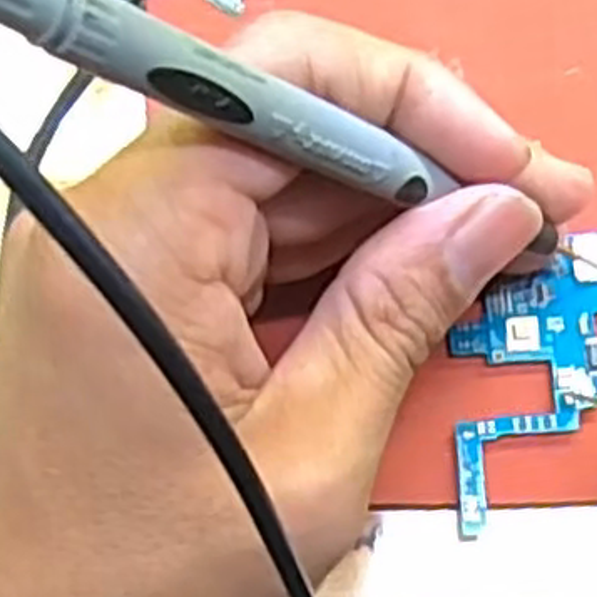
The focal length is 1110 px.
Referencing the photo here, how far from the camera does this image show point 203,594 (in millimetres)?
165

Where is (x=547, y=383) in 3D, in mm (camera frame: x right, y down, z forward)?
(51, 17, 222)

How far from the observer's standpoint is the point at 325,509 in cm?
16.6

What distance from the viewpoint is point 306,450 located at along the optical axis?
0.549ft

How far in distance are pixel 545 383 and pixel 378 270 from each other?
0.195 feet

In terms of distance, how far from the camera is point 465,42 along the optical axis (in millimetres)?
249

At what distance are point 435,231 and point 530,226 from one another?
0.016 metres

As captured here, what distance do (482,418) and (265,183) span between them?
77 mm

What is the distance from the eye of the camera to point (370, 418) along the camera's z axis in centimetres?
17.4

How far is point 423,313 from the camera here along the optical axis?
182 mm

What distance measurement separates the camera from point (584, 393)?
0.220 metres

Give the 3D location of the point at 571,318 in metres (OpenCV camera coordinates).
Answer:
(0.056, 0.004, 0.225)

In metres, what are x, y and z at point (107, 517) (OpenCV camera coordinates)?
(-0.028, 0.032, 0.163)

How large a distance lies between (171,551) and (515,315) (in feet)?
0.316

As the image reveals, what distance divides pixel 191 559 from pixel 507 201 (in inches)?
3.00

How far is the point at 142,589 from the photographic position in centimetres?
16.3

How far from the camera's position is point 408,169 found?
0.585 ft
